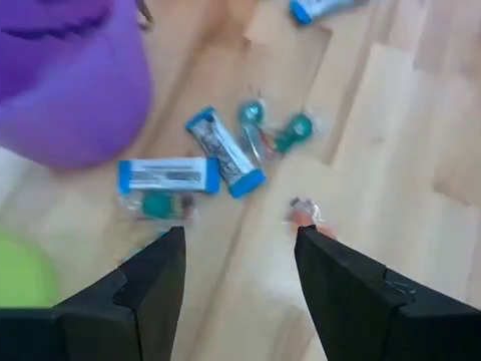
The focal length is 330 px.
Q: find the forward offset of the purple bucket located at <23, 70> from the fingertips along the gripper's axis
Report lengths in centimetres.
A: roughly 24.4cm
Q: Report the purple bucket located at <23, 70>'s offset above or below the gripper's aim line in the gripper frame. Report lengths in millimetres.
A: 52mm up
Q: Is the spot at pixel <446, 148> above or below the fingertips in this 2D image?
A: above
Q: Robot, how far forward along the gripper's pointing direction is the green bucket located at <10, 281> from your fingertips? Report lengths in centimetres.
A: roughly 8.0cm
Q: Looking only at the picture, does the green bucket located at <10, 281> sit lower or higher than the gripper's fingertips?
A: lower
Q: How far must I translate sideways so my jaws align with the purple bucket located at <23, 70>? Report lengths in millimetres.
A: 200mm to the left
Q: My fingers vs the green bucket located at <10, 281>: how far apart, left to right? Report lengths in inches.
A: 5.6in to the left
